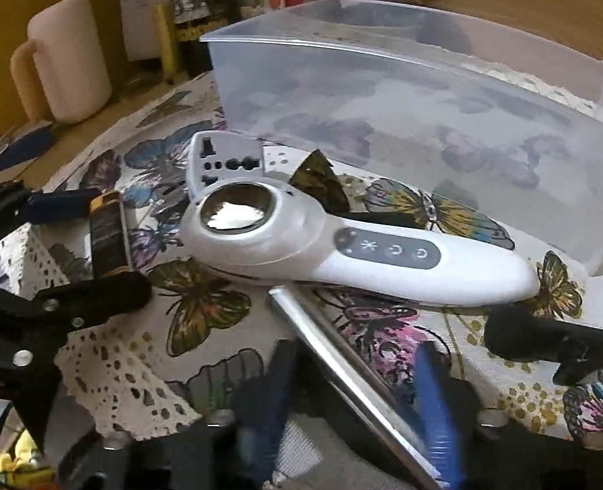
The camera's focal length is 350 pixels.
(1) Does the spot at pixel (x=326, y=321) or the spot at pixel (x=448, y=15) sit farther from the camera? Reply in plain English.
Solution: The spot at pixel (x=448, y=15), I'd say.
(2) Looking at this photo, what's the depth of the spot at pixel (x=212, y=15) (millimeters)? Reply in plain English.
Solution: Estimated at 302 millimeters.
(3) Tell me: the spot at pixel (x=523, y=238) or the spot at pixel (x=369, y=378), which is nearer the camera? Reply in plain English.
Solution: The spot at pixel (x=369, y=378).
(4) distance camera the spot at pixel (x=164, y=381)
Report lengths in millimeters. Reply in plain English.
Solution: The spot at pixel (x=164, y=381) sits about 122 millimeters away.
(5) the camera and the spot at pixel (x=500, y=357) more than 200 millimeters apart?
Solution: no
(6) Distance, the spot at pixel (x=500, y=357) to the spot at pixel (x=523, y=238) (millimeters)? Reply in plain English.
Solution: Around 69 millimeters, point to point.
